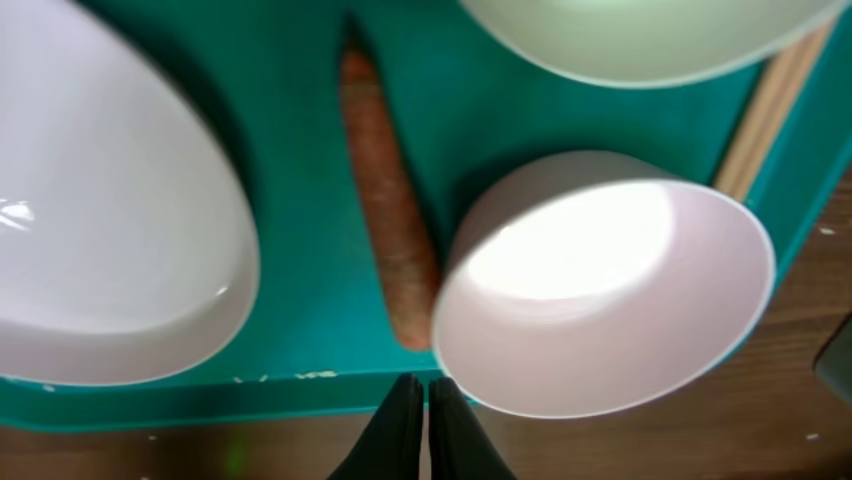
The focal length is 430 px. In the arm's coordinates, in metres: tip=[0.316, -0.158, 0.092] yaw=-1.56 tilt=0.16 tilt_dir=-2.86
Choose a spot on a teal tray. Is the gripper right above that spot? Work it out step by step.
Teal tray: at (489, 114)
Going straight down, the gripper lands at: (416, 206)
Offset right in the image ~ 0.026 m
Offset up in the image ~ 0.030 m
Image right, in the arm's axes = (cos(yaw), sin(yaw)) = (cos(-1.56), sin(-1.56)) = (0.011, -1.000)
Image up, in the arm's axes = (-sin(yaw), cos(yaw)) = (1.000, 0.011)
Move = offset right * image right + offset up * image up = 0.026 * (0.011, -1.000) + 0.030 * (1.000, 0.011) = (0.030, -0.026) m
Goal = tip + move = (0.316, -0.158) + (0.030, -0.026) = (0.346, -0.184) m
Distance to move = sqrt(0.030**2 + (-0.026)**2) = 0.040 m
Lined up (within 0.02 m)? 0.040 >= 0.02, so no
